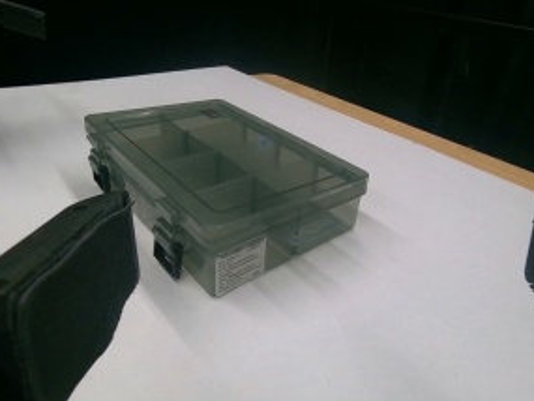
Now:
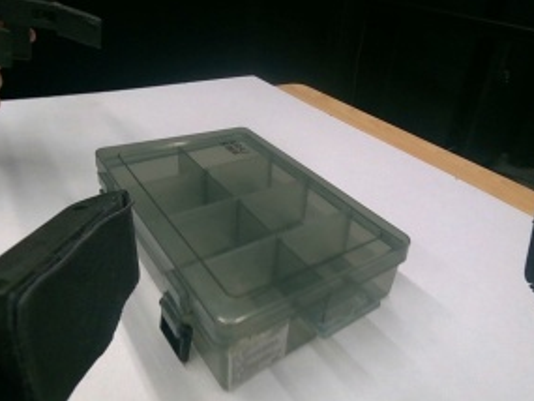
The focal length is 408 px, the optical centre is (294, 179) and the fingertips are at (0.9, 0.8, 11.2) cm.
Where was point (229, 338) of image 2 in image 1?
[214, 242]
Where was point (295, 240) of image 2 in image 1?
[269, 178]
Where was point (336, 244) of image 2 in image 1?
[305, 181]
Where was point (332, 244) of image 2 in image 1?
[302, 181]
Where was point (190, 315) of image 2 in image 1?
[180, 234]
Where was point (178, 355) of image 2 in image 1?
[171, 273]
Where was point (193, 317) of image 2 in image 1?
[184, 234]
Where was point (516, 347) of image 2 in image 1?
[464, 262]
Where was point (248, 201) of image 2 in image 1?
[226, 152]
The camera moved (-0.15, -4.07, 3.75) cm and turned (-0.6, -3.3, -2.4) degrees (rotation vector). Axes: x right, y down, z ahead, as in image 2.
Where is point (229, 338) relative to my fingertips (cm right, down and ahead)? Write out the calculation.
Same point in image 1: (214, 242)
Lens distortion: small
With the camera's turn undone = (214, 242) rotated by (0.6, 3.3, 2.4) degrees = (236, 234)
Disparity in y = 234 - 338 = -104 px
Pixels from centre = 234 - 179 = 55 px
Depth = (focal length * move down - pixels from centre * move ahead) / disparity = (408 * (-4.07) - 55 * 3.75) / (-104) = (-1660.56 - 206.25) / (-104) = -1866.81 / (-104) = 18.0 cm
Right of the camera = (x - centre x) * depth / focal length = (229 - 294) * 18.0 / 408 = -2.9 cm
Down from the camera = (y - centre y) * depth / focal length = (338 - 179) * 18.0 / 408 = 7.0 cm
Offset = (right, down, depth) - fingertips = (-2.9, 7.0, 18.0) - (0.9, 0.8, 11.2) = (-3.8, 6.2, 6.8) cm
Between the fingers? no
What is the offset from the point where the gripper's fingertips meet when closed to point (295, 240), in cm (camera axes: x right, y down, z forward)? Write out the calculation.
Same point in image 1: (269, 178)
Lens distortion: small
With the camera's turn undone = (269, 178) rotated by (0.6, 3.3, 2.4) degrees = (293, 173)
Disparity in y = 173 - 240 = -67 px
Pixels from centre = 173 - 179 = -6 px
Depth = (focal length * move down - pixels from centre * move ahead) / disparity = (408 * (-4.07) - (-6) * 3.75) / (-67) = (-1660.56 - (-22.5)) / (-67) = -1638.06 / (-67) = 24.4 cm
Right of the camera = (x - centre x) * depth / focal length = (295 - 294) * 24.4 / 408 = 0.1 cm
Down from the camera = (y - centre y) * depth / focal length = (240 - 179) * 24.4 / 408 = 3.6 cm
Offset = (right, down, depth) - fingertips = (0.1, 3.6, 24.4) - (0.9, 0.8, 11.2) = (-0.8, 2.8, 13.2) cm
Between the fingers? no
